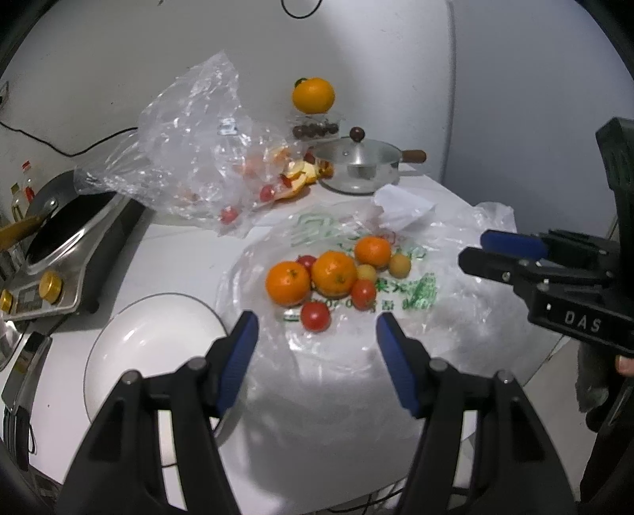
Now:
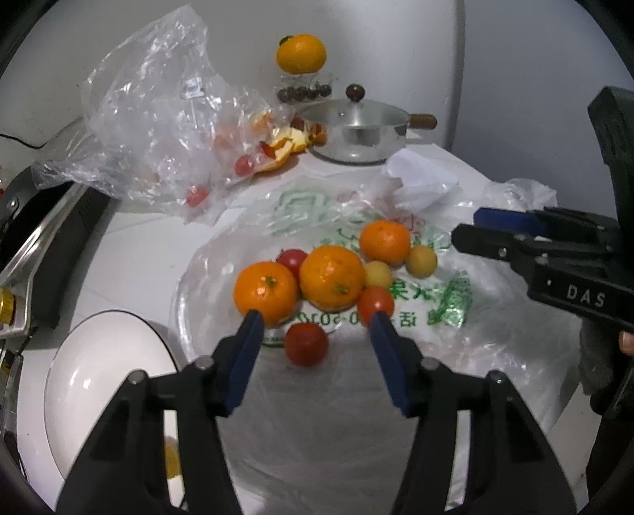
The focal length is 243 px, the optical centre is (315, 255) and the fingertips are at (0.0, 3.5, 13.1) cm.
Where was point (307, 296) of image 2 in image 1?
[316, 285]
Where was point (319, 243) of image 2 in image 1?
[325, 250]
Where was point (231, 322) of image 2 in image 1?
[264, 302]
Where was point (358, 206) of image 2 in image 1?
[353, 226]
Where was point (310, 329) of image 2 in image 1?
[317, 307]
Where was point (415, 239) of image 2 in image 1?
[396, 251]
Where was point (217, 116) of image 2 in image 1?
[247, 151]
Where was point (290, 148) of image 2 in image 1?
[304, 180]
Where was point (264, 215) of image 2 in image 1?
[287, 230]
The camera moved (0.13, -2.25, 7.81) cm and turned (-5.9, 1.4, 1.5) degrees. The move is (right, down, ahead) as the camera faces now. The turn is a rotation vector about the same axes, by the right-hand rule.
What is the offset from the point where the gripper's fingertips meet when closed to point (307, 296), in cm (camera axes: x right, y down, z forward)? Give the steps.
Same point in image 1: (316, 285)
Lens distortion: small
With the camera's turn undone = (316, 285) rotated by (5.9, -1.4, -1.5) degrees = (311, 260)
Shift in y = 260 − 296 = -36 px
Pixels from centre = 260 − 255 = 5 px
Depth = (focal length × move down − pixels from centre × move ahead) / shift = (243 × (-2.25) − 5 × 7.81) / (-36) = (-546.75 − 39.05) / (-36) = -585.8 / (-36) = 16.3 cm
Right of the camera = (x − centre x) × depth / focal length = (307 − 315) × 16.3 / 243 = -0.5 cm
Down from the camera = (y − centre y) × depth / focal length = (296 − 255) × 16.3 / 243 = 2.8 cm
Offset = (right, down, depth) − fingertips = (-0.5, 2.8, 16.3) − (0.0, 3.5, 13.1) = (-0.5, -0.7, 3.2) cm
If I closed now, would that point be between the fingertips? no
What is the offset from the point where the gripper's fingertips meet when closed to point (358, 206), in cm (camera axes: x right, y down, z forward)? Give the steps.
Same point in image 1: (353, 226)
Lens distortion: small
With the camera's turn undone = (353, 226) rotated by (5.9, -1.4, -1.5) degrees = (346, 199)
Shift in x = 346 − 358 = -12 px
Pixels from centre = 346 − 315 = 31 px
Depth = (focal length × move right − pixels from centre × move ahead) / shift = (243 × 0.13 − 31 × 7.81) / (-12) = (31.59 − 242.11) / (-12) = -210.52 / (-12) = 17.5 cm
Right of the camera ≈ 3.2 cm
Down from the camera ≈ -3.7 cm
Offset = (right, down, depth) − fingertips = (3.2, -3.7, 17.5) − (0.0, 3.5, 13.1) = (3.2, -7.2, 4.4) cm
If I closed now, would that point be between the fingertips? no
